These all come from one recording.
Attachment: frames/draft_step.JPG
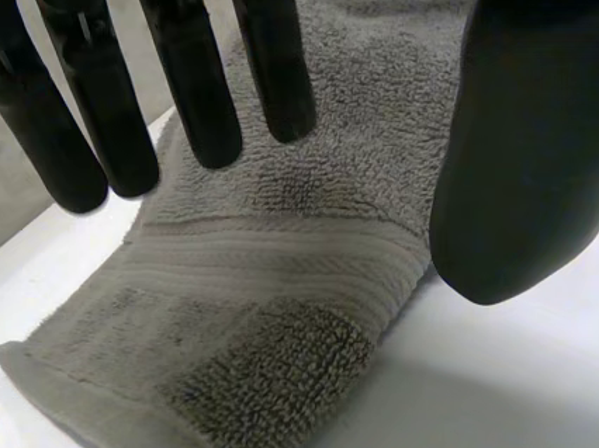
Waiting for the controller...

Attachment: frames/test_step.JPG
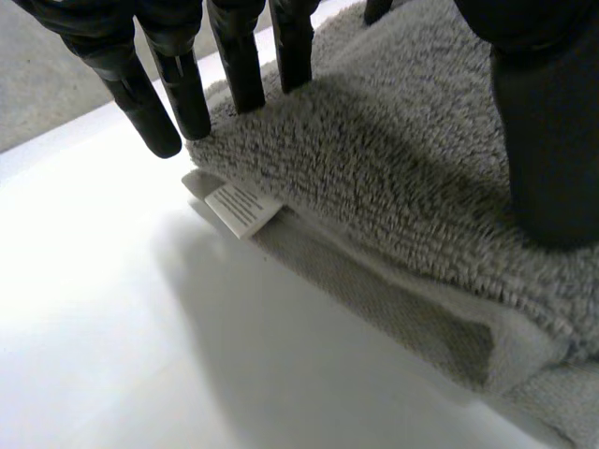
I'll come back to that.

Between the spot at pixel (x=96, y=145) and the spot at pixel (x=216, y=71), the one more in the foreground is the spot at pixel (x=96, y=145).
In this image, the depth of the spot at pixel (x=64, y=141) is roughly 48 centimeters.
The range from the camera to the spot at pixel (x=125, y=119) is 48 centimeters.
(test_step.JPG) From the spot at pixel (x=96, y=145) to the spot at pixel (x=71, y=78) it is 18 centimeters.
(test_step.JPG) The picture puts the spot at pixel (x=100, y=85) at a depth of 55 centimeters.
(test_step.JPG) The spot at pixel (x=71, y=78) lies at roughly 53 centimeters from the camera.
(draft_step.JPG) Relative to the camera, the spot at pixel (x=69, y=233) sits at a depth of 52 centimeters.
